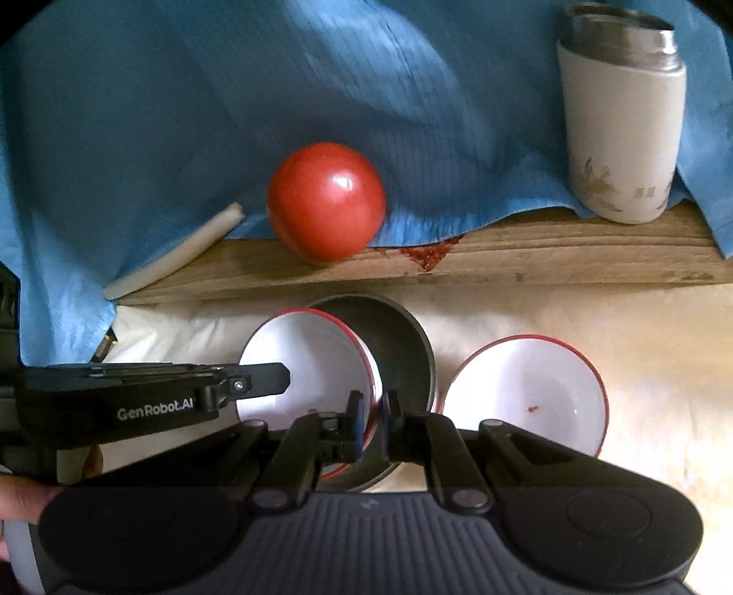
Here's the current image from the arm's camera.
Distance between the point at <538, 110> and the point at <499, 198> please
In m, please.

0.063 m

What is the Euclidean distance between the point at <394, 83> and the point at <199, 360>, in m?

0.299 m

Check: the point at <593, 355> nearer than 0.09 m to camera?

no

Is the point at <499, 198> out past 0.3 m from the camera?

no

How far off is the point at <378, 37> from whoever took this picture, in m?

0.122 m

